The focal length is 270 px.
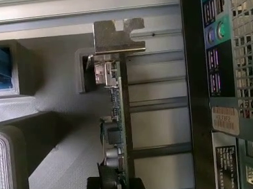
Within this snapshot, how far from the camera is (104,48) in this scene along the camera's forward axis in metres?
0.133

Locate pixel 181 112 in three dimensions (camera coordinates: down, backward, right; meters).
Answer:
(0.016, -0.230, 0.046)

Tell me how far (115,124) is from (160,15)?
118 millimetres

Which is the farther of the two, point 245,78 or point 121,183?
point 245,78

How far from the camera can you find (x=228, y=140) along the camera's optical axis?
216mm

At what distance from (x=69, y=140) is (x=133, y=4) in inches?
4.98

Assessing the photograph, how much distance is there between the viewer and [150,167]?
227 millimetres

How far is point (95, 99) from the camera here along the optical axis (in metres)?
0.220

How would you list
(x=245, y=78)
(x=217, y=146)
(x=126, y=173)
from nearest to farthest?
(x=126, y=173), (x=245, y=78), (x=217, y=146)

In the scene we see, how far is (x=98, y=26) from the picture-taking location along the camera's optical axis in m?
0.136

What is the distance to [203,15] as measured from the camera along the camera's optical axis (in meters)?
0.212

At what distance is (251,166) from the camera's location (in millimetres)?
207

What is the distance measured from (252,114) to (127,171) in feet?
0.265

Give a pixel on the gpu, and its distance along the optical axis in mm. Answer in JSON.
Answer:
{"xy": [120, 109], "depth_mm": 145}

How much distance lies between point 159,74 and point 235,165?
0.094m

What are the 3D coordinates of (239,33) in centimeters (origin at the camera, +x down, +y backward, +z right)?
(-3.6, -16.9, 6.7)

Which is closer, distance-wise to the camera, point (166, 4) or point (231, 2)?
point (231, 2)

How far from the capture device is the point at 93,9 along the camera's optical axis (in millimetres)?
224

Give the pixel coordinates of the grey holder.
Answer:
(49,135)
